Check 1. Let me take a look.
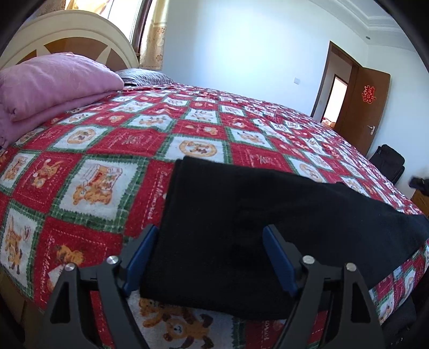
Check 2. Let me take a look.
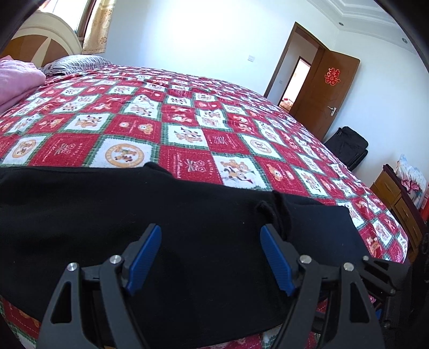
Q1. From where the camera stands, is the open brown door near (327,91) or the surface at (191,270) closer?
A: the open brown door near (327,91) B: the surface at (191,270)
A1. B

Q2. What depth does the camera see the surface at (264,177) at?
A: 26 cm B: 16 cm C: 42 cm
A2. A

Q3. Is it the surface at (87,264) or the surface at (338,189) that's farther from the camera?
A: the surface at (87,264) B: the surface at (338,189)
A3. B

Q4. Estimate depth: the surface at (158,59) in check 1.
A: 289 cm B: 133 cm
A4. B

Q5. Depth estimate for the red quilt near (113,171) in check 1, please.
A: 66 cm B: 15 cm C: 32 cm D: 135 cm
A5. B

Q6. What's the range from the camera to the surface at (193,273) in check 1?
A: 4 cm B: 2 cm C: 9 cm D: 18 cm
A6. C

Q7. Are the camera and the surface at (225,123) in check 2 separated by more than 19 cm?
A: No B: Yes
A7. B

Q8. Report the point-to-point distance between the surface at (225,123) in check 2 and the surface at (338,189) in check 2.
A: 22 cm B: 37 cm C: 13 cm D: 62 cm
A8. B

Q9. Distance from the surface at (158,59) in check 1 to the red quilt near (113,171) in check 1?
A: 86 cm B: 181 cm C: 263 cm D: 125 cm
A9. B

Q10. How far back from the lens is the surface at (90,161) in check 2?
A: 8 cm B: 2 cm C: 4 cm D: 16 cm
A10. D

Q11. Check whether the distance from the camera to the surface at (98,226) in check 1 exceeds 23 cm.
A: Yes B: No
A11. B

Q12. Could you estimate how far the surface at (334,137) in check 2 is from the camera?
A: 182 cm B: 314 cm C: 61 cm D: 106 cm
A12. A

